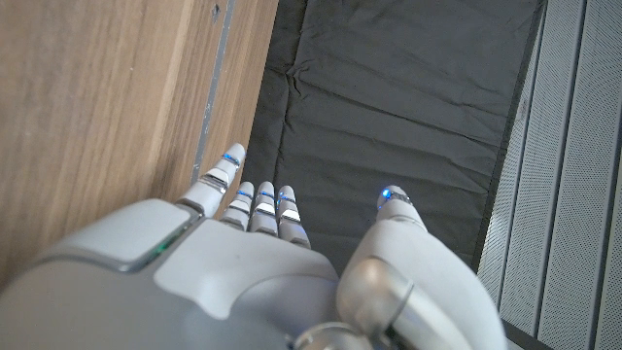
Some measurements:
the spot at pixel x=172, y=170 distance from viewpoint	19.6 cm
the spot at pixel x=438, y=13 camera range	70.0 cm
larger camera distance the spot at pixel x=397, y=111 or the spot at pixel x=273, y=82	the spot at pixel x=397, y=111
